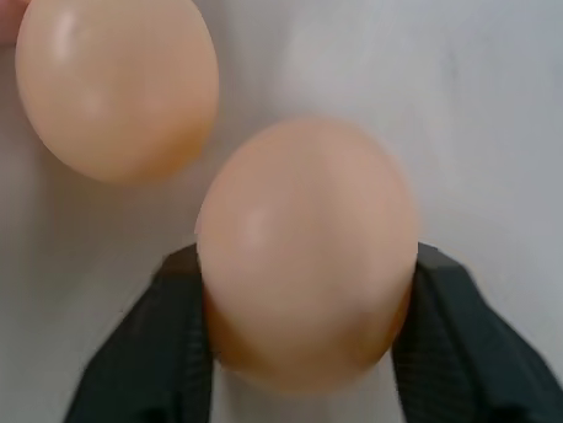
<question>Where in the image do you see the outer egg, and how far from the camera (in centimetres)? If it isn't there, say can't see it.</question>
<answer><305, 251>, 7.0 cm</answer>
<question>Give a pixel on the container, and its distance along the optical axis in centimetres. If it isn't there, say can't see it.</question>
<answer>can't see it</answer>
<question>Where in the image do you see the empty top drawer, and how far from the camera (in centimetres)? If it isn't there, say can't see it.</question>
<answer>can't see it</answer>
